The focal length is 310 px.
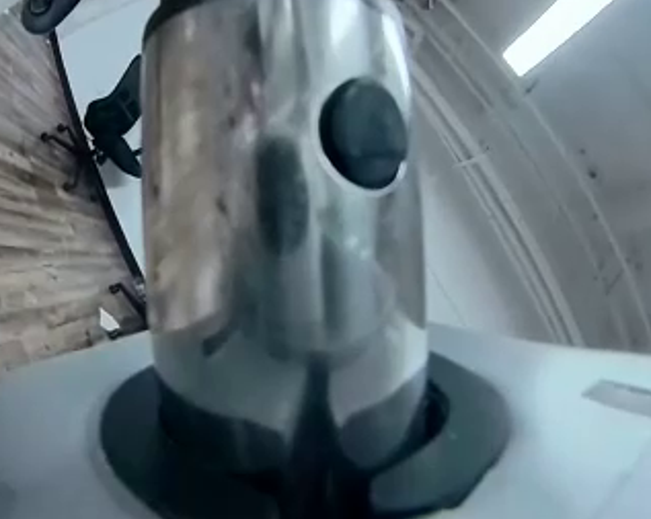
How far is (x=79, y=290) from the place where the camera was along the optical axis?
1.472 metres

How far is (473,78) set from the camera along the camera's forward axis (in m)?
2.291

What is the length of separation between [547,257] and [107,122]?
3970 mm

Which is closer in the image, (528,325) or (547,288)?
(547,288)

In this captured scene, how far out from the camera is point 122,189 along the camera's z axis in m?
2.249

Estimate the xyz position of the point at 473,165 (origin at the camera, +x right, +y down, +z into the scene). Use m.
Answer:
(1.240, -0.715, 2.396)

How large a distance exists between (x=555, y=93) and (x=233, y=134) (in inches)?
122.94

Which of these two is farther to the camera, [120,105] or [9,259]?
[120,105]

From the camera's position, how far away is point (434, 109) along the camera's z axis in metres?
2.346

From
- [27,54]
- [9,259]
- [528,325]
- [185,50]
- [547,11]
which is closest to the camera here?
[185,50]

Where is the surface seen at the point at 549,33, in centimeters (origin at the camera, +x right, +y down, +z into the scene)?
(129.2, -110.9, 121.7)

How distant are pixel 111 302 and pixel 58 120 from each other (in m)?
1.611

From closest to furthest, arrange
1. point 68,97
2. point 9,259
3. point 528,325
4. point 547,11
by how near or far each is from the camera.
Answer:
point 9,259
point 547,11
point 68,97
point 528,325

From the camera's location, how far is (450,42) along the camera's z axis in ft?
7.298

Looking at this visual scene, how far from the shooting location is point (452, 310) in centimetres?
289.6

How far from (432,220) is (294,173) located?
298.8 cm

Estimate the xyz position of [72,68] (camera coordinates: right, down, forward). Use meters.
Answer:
(-2.515, -1.712, 2.050)

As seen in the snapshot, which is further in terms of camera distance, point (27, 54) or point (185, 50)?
point (27, 54)

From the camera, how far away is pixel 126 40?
7.054 ft

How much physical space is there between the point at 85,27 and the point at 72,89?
0.792m

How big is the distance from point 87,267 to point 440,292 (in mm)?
2770

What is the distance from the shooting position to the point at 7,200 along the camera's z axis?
1.047 metres

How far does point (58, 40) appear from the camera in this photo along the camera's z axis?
6.515 feet
